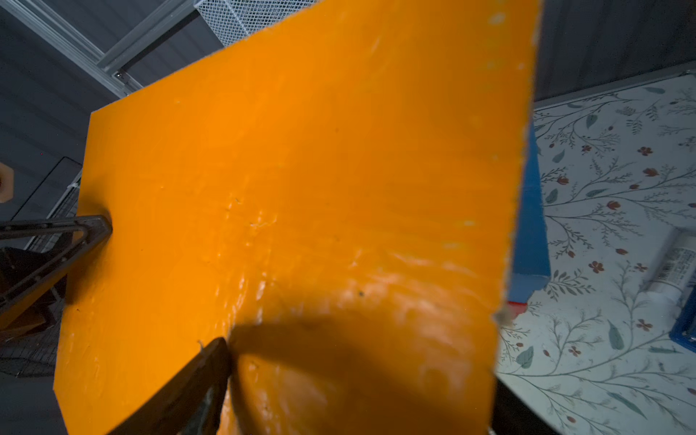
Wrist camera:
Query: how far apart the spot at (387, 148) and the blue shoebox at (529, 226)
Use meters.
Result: 0.240
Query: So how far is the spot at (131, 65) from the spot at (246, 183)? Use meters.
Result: 0.766
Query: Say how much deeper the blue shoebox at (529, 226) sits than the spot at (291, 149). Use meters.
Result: 0.147
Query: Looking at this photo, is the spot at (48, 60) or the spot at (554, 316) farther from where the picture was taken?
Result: spot at (48, 60)
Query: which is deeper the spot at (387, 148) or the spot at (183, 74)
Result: spot at (183, 74)
